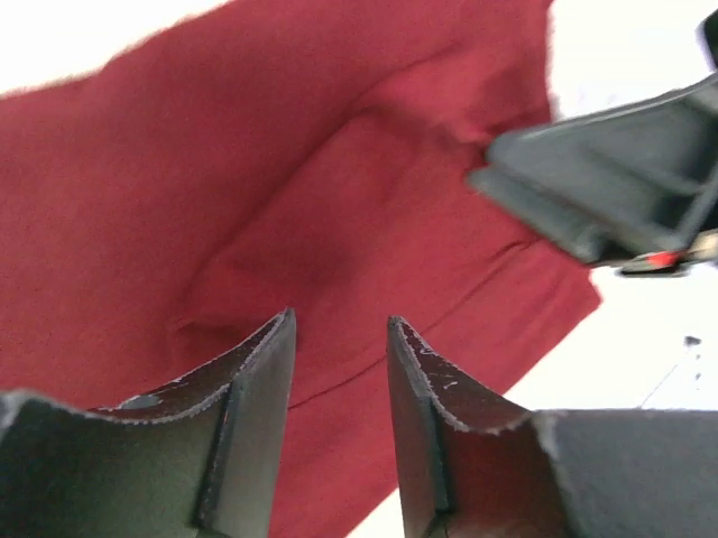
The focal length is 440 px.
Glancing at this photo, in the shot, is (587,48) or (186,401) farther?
(587,48)

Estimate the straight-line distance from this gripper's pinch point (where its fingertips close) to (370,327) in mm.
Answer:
73

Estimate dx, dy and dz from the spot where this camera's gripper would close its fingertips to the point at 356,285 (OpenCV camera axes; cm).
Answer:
(0.5, -1.1, 6.1)

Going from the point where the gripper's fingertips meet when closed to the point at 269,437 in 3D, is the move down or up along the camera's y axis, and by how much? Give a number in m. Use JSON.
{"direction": "down", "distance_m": 0.024}

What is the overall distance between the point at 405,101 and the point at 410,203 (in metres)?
0.05

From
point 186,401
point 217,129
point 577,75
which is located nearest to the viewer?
point 186,401

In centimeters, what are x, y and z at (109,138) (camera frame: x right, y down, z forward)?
(-8.1, -4.4, 14.3)

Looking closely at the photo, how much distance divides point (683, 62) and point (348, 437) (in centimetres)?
38.3

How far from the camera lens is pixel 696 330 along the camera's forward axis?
1.572 ft

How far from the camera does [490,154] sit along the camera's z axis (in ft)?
0.61

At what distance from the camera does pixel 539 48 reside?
9.34 inches

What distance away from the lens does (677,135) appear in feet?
0.57

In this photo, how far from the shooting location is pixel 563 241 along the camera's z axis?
0.725 ft

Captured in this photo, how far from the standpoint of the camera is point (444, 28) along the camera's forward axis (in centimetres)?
20.4

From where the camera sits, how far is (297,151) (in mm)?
178

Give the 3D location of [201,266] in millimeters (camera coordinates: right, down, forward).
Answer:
(-58, -2, 164)

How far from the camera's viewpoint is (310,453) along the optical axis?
215mm

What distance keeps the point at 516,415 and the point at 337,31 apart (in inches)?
6.51

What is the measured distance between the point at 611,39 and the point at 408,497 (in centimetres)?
32.2

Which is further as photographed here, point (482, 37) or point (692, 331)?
point (692, 331)

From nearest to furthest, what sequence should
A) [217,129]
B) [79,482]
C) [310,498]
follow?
[79,482] < [217,129] < [310,498]

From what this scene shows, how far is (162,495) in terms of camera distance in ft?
0.19

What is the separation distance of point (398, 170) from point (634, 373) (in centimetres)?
35.2

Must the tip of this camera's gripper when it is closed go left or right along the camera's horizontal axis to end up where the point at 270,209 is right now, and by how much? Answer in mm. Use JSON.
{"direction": "left", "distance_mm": 29}

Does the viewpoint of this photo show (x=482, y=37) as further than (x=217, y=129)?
Yes

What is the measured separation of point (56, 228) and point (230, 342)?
0.237 ft

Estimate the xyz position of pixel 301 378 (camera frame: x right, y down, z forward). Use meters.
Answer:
(-0.026, 0.049, 0.202)
